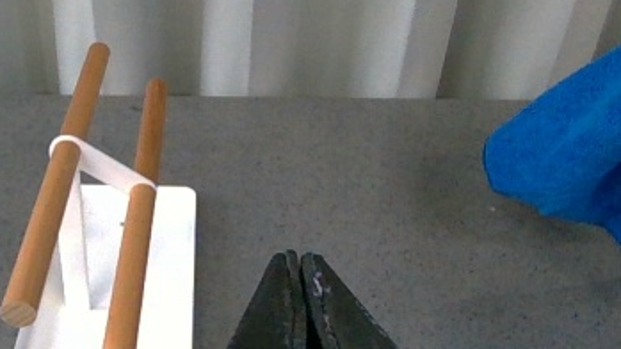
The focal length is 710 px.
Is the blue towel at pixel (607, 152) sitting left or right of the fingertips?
Right.
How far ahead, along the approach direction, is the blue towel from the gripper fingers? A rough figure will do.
0.26 meters.
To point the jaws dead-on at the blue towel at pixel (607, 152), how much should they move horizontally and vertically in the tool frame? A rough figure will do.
0.21 meters right / 0.14 meters down.
